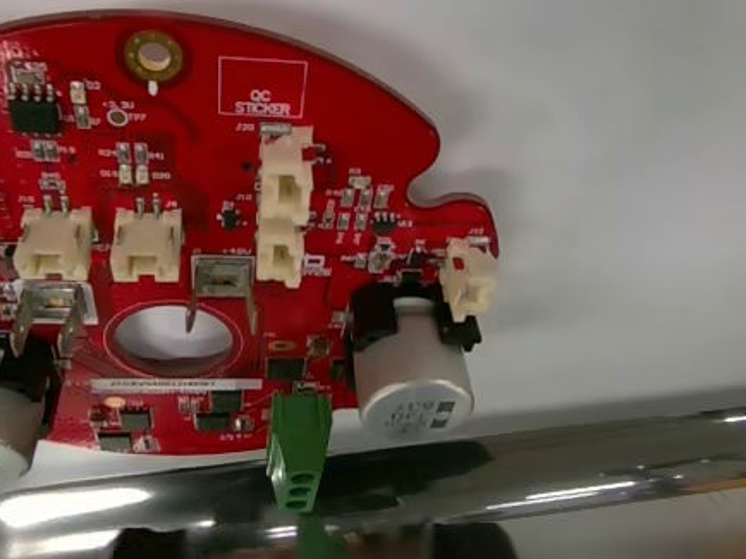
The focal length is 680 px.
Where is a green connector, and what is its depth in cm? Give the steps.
Position in the image: (299, 432)
Endpoints: (293, 509), (303, 394)
Size in pixels = sqrt((303 - 293)^2 + (509 - 394)^2) = 115 px
Physical size: about 2.0 cm
Distance from the camera = focal length * physical size / size in pixels = 680 * 2.0 / 115 = 11.8 cm
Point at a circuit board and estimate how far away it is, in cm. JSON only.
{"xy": [165, 153], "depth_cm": 7.8}
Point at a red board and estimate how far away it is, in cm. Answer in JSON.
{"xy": [203, 138], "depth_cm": 7.7}
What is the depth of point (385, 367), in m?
0.09
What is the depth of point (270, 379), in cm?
11.2
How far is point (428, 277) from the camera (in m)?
0.10
